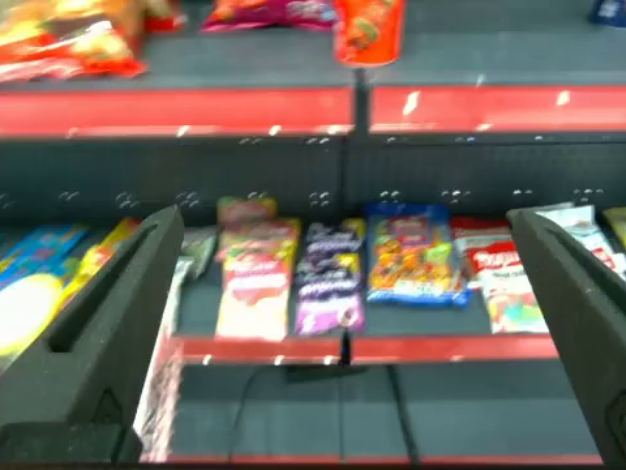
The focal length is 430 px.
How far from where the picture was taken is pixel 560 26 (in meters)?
0.502

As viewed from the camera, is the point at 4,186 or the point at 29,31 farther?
the point at 4,186

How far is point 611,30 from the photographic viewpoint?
18.96 inches

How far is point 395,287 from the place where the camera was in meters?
0.703

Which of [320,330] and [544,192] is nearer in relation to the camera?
[320,330]

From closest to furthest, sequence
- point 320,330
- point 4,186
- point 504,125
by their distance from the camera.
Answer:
point 504,125 < point 320,330 < point 4,186

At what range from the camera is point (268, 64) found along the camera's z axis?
43.4 centimetres

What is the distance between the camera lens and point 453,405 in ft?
3.318

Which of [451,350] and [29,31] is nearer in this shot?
[29,31]

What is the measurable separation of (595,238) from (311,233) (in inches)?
20.49

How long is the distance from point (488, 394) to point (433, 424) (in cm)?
16.5

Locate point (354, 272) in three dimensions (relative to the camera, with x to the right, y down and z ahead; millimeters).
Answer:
(73, 66, 751)

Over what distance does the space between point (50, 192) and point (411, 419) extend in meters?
0.924

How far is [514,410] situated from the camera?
3.273ft

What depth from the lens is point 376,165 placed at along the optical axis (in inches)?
31.90

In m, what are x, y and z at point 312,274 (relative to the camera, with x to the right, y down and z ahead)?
(-0.001, 0.071, 0.755)

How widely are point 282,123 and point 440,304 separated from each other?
1.456 ft

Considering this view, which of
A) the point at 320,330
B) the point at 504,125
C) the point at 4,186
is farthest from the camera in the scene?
the point at 4,186

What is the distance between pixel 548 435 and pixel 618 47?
0.864m

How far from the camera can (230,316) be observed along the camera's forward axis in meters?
0.697

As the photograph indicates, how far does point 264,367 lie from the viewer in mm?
1072

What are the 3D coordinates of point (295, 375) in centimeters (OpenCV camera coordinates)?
(-4.3, 34.5, 104.3)

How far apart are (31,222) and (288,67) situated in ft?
2.439
